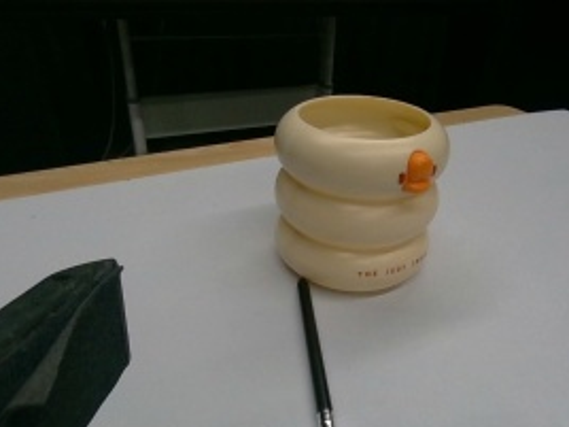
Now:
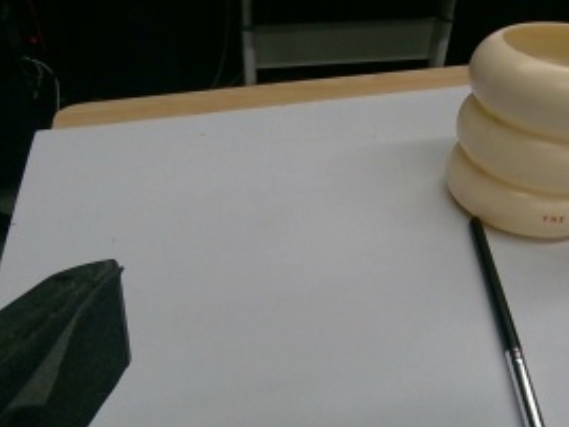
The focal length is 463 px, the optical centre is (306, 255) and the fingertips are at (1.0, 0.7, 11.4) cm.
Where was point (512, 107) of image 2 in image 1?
[311, 175]
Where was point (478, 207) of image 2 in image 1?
[302, 268]
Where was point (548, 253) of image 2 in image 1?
[370, 306]
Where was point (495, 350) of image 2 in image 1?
[309, 412]
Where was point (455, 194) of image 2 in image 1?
[283, 257]
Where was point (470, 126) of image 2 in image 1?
[284, 194]
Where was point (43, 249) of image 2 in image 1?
out of view
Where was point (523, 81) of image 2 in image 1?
[314, 152]
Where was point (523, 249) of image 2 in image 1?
[347, 305]
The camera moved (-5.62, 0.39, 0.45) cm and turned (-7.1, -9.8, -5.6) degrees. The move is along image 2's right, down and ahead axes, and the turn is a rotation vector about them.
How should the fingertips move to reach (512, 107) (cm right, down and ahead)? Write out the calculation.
Match in image 1: (311, 175)
Lens distortion: small
Without the rotation = (311, 175) rotated by (7.1, 9.8, 5.6) degrees = (404, 117)
Parallax in x = 404 - 512 = -108 px
Pixels from centre = 404 - 306 = 98 px
Depth = (focal length · move right - pixels from centre · move ahead) / parallax = (463 · (-5.62) - 98 · 0.45) / (-108) = (-2602.06 - 44.1) / (-108) = -2646.16 / (-108) = 24.5 cm
Right of the camera ≈ 11.0 cm
Down from the camera ≈ -7.9 cm
From the fingertips = (right, down, depth) - fingertips = (11.0, -7.9, 24.5) - (1.0, 0.7, 11.4) = (10.0, -8.6, 13.1) cm
Between the fingers? no
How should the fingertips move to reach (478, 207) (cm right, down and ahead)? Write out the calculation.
Match in image 1: (302, 268)
Lens distortion: small
Without the rotation = (302, 268) rotated by (7.1, 9.8, 5.6) degrees = (384, 214)
Parallax in x = 384 - 478 = -94 px
Pixels from centre = 384 - 306 = 78 px
Depth = (focal length · move right - pixels from centre · move ahead) / parallax = (463 · (-5.62) - 78 · 0.45) / (-94) = (-2602.06 - 35.1) / (-94) = -2637.16 / (-94) = 28.1 cm
Right of the camera = (x - centre x) · depth / focal length = (478 - 306) · 28.1 / 463 = 10.4 cm
Down from the camera = (y - centre y) · depth / focal length = (207 - 255) · 28.1 / 463 = -2.9 cm
From the fingertips = (right, down, depth) - fingertips = (10.4, -2.9, 28.1) - (1.0, 0.7, 11.4) = (9.4, -3.6, 16.7) cm
Between the fingers? no
